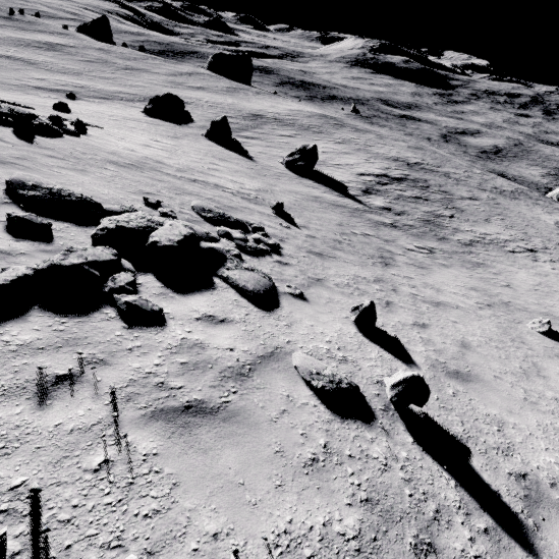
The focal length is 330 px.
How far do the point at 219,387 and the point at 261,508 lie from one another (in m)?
1.46

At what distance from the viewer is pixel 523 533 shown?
4.07 m

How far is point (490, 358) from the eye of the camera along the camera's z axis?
330 inches

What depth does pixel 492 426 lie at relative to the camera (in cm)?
585

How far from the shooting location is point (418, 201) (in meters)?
27.0

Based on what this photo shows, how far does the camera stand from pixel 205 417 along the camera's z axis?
12.0ft

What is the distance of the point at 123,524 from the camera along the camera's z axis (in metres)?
2.54

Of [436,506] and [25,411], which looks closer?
[25,411]

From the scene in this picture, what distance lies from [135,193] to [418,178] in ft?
101

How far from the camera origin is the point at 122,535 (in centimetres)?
248

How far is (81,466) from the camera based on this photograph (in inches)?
110

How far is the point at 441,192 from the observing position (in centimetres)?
3072

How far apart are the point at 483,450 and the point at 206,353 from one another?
15.0ft

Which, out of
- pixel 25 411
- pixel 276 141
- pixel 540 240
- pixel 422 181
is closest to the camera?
pixel 25 411

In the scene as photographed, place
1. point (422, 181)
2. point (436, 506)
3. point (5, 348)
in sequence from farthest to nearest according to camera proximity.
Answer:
point (422, 181) > point (436, 506) > point (5, 348)

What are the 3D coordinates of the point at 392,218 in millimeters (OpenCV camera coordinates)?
(7336, -4009, 21405)

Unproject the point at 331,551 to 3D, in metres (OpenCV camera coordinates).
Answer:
(0.47, 2.48, 2.99)

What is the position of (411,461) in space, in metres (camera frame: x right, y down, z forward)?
(1.74, 2.41, 4.36)

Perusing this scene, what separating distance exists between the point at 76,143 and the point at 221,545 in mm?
15343

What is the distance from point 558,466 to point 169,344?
6.54 metres

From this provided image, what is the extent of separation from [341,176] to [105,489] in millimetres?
28124

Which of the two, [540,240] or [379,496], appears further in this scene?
[540,240]

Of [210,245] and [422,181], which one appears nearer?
[210,245]
